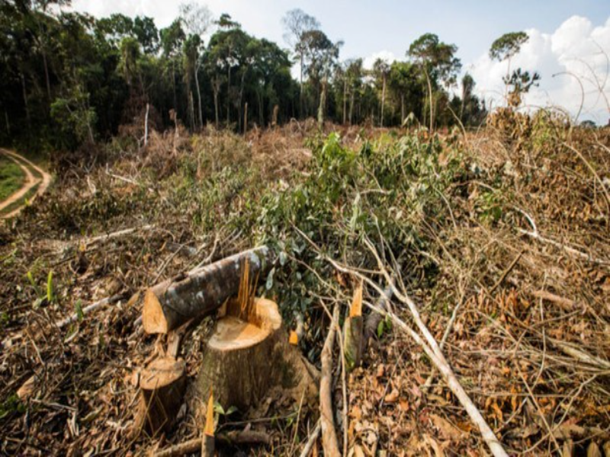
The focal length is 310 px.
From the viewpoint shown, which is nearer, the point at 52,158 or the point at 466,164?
the point at 466,164

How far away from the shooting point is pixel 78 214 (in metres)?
5.86

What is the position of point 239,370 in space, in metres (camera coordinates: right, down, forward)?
(-0.48, 1.03, 2.23)

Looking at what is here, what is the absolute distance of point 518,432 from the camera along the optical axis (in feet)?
6.49

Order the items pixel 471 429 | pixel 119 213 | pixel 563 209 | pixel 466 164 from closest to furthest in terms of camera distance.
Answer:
pixel 471 429, pixel 563 209, pixel 466 164, pixel 119 213

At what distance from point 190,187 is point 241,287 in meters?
4.28

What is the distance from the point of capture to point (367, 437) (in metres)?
2.09

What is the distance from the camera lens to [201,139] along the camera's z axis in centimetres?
1061

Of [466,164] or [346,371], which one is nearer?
[346,371]

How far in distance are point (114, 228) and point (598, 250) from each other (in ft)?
19.9

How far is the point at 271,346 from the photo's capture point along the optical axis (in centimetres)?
235

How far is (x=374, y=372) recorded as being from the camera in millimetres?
2516

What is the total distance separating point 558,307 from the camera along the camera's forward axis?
2.52 m

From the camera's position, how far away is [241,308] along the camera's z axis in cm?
264

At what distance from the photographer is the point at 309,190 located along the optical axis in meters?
3.74

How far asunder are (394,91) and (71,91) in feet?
87.0

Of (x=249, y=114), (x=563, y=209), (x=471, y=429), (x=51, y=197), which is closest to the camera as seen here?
(x=471, y=429)

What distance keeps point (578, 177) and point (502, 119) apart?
115 centimetres

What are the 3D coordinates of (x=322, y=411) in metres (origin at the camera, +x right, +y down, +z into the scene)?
(0.12, 1.31, 2.21)

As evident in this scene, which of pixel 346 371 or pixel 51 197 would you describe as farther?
pixel 51 197

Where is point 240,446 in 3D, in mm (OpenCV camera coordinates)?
(-455, 1544, 2176)

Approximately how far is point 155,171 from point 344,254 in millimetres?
8231

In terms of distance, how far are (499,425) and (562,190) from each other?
2.41 m
